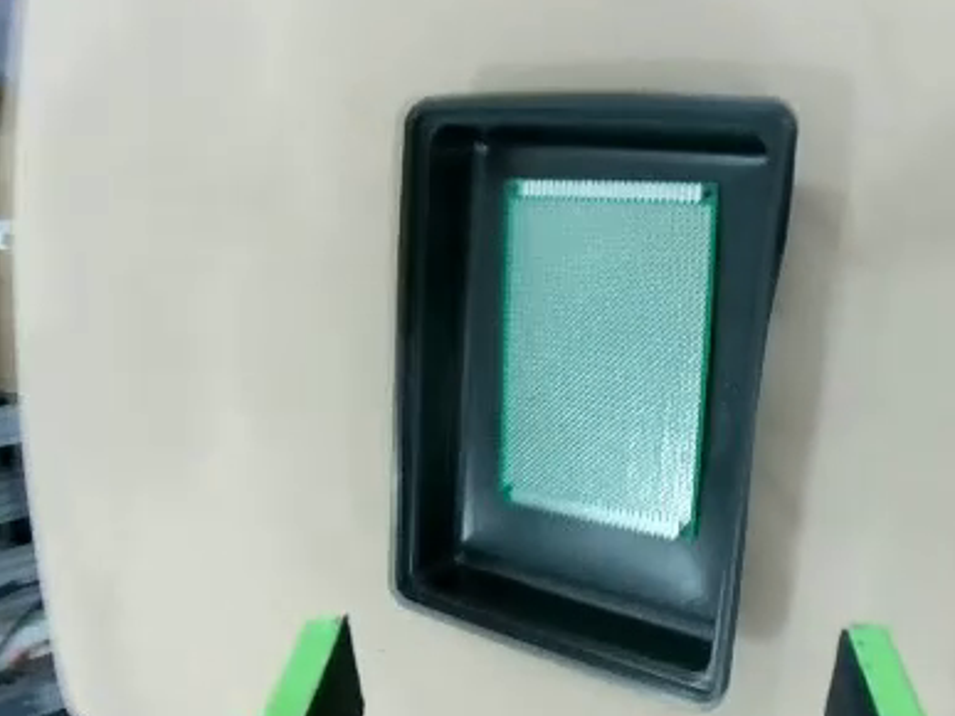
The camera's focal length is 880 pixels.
> What is the longest dimension of the pale green perforated BCB? Give it in millimetres. No need to be exact. Number only.
120
> What is the real-world size of the black ESD tray at pixel (628, 606) at its longest? Give it in millimetres. No need to be exact. Number only.
189
> Could you estimate how far the black ESD tray at pixel (628, 606) is from the camera? Give it in millimetres. No need to be exact. Number only.
317
